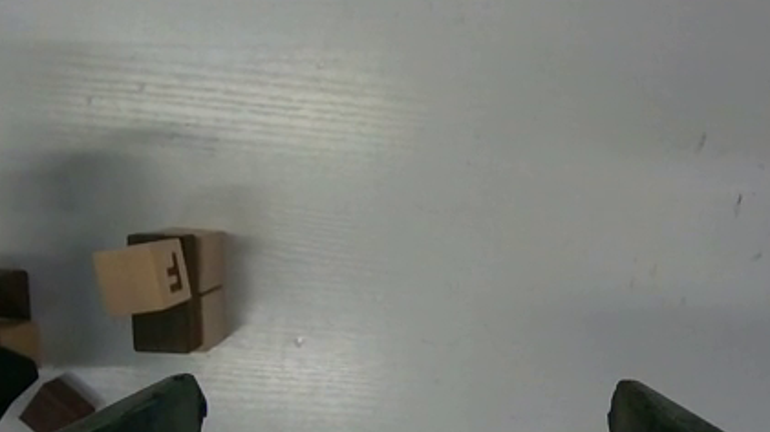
With x growing to the right, is centre_x minus the tan block at 139,277's x less than zero? Answer: no
If I slice the image with a vertical cut through the gripper, which piece, right or left, would contain the tan block at 139,277? Answer: left
